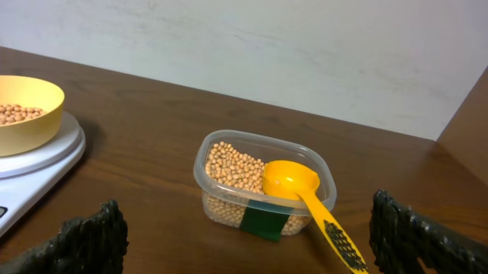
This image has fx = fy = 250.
tool tip to the white scale seen at [33, 170], distance please
A) 11.0 inches
B) 22.0 inches
C) 15.6 inches

A)

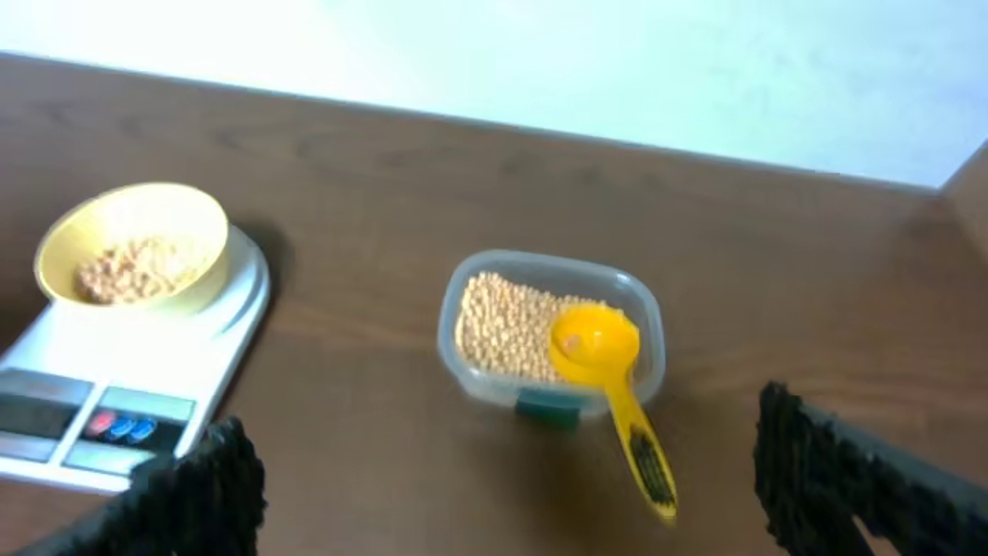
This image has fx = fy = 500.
tool tip to the bowl seen at [139, 210], distance please
A) 16.0 inches
B) 29.8 inches

A)

